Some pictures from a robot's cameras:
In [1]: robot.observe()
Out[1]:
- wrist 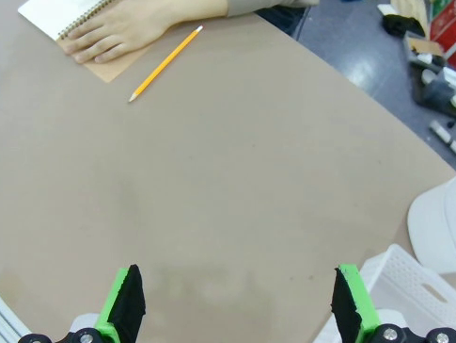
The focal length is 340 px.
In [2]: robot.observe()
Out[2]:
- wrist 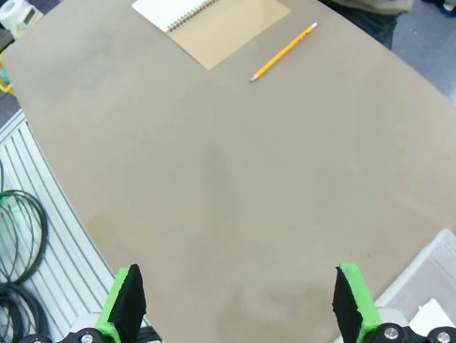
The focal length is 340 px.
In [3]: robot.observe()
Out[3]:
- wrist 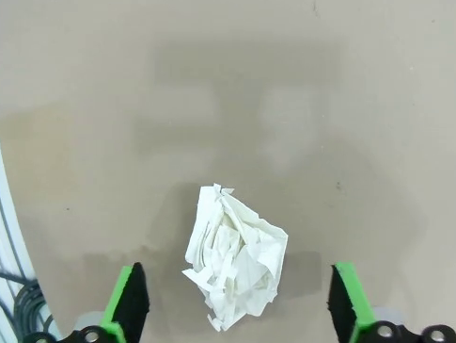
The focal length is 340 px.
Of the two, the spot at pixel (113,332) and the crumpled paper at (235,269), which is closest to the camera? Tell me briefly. Going with the spot at pixel (113,332).
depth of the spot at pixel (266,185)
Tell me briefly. 5.6 inches from the camera.
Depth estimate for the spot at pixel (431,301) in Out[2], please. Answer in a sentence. It's 15.3 inches away.
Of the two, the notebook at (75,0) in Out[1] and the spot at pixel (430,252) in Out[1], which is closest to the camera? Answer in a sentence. It's the spot at pixel (430,252) in Out[1].
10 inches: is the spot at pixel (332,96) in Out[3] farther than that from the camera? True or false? False.
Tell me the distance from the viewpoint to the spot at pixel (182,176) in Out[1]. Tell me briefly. 17.6 inches from the camera.
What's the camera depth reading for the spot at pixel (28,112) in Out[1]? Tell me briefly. 17.7 inches, roughly.
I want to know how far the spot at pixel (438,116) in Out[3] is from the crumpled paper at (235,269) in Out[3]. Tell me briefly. Looks like 4.4 inches.
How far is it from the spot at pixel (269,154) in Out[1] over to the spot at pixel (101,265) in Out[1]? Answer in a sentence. It's about 10.6 inches.
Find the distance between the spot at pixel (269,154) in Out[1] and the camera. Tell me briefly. Depth: 18.5 inches.
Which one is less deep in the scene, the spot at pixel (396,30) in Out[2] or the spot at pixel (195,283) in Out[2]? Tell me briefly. Should be the spot at pixel (195,283) in Out[2].
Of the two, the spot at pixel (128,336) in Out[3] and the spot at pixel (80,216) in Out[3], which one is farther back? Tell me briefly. Looks like the spot at pixel (80,216) in Out[3].
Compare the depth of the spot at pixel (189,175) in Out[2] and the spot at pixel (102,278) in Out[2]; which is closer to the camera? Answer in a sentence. Pretty sure it's the spot at pixel (189,175) in Out[2].
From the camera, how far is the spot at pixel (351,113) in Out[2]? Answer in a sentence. I'd estimate 20.2 inches.
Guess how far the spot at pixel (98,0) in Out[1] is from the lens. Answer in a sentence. It's 20.7 inches away.
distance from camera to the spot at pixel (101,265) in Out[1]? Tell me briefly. 15.6 inches from the camera.
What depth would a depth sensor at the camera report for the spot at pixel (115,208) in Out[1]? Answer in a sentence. I'd estimate 16.6 inches.
